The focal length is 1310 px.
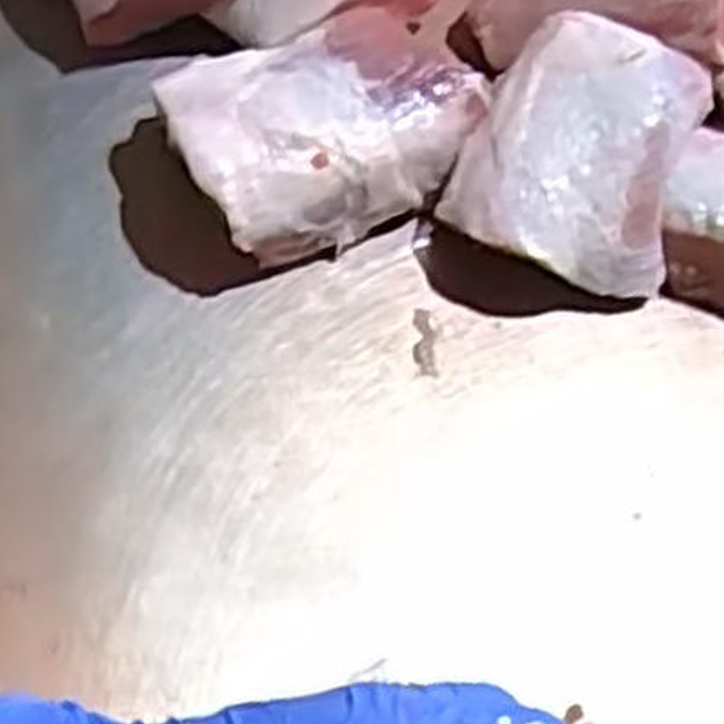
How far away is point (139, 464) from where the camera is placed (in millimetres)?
653

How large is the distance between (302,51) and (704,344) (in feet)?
0.906

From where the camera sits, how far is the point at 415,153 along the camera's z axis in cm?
71.7

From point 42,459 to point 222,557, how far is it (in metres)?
0.102

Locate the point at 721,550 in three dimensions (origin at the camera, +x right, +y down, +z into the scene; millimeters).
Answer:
(176, 92, 665)

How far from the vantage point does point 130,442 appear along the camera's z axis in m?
0.658

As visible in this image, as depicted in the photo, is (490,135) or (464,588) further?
(490,135)

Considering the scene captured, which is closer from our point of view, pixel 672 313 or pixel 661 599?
pixel 661 599

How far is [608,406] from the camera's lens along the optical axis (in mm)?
700

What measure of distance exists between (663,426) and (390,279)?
165 millimetres

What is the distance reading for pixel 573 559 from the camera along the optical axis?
652mm

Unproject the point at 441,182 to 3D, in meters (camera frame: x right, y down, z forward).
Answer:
(0.044, -0.101, 0.736)

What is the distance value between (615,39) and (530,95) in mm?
62

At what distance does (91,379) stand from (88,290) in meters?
0.053

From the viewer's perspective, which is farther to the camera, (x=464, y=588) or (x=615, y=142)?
(x=615, y=142)

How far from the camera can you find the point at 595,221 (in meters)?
0.705

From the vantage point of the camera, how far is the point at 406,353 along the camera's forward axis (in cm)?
70.4

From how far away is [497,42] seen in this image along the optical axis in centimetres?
80.8

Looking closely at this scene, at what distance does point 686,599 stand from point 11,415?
1.129 feet

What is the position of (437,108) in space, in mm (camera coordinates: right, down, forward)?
(41, -140, 720)

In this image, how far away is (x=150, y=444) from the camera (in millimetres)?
659
